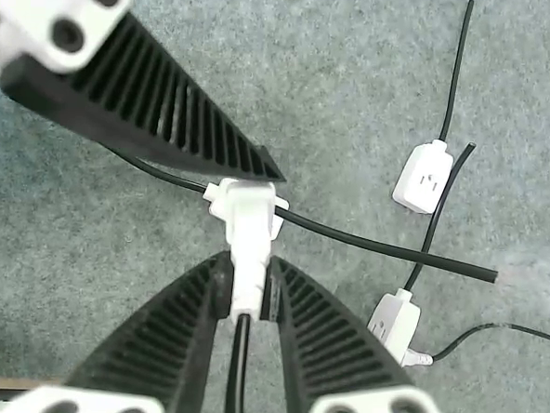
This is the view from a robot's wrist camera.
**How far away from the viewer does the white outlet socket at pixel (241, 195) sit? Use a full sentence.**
Seen from the camera, the white outlet socket at pixel (241, 195) lies at a depth of 5.1 inches.

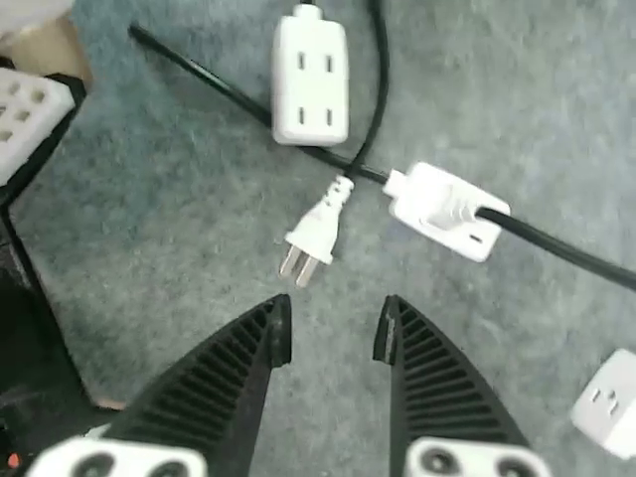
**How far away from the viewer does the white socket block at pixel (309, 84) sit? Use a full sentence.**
Seen from the camera, the white socket block at pixel (309, 84) lies at a depth of 7.3 inches.

